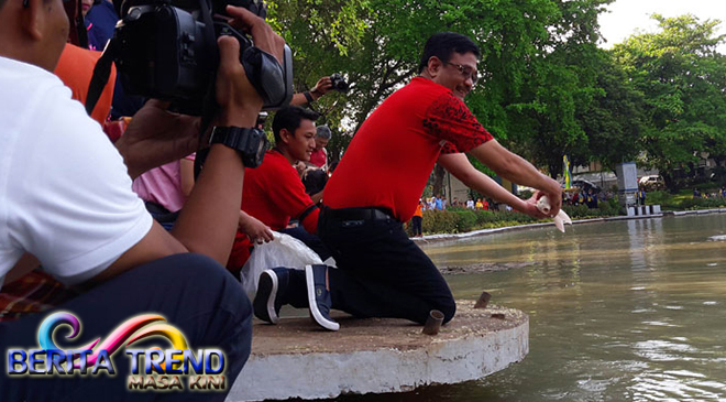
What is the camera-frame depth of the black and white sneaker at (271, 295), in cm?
409.8
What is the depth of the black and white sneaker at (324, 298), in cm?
385.2
